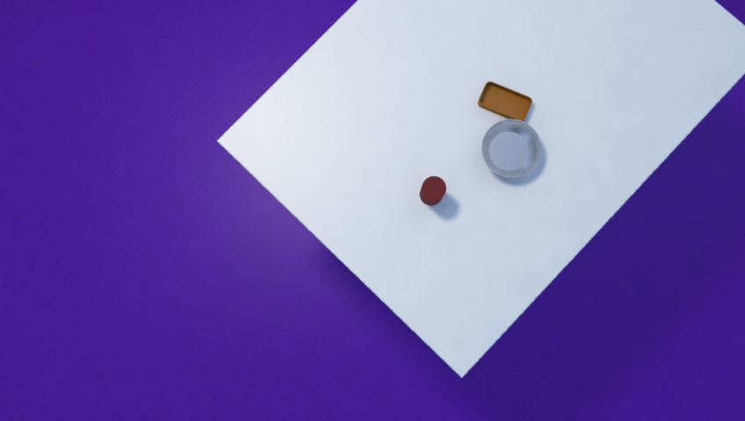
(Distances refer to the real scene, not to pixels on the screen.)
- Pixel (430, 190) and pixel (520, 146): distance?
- ~20.1 centimetres.
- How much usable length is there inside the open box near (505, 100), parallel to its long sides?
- ~8.7 centimetres.
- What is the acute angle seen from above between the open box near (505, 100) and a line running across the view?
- ~24 degrees.
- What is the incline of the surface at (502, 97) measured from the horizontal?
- ~0 degrees.
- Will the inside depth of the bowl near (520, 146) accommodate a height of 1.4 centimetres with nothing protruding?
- Yes.
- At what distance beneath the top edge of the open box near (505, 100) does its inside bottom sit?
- ~1.5 centimetres.
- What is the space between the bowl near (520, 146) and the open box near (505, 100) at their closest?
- ~0.8 centimetres.
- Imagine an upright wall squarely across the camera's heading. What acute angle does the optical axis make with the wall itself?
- ~7 degrees.
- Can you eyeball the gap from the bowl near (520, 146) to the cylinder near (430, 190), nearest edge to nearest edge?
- ~8.7 centimetres.
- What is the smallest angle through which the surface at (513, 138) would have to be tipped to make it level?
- ~0 degrees.
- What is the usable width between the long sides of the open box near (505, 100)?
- ~4.4 centimetres.
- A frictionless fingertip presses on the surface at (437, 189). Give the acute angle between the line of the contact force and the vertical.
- ~0 degrees.
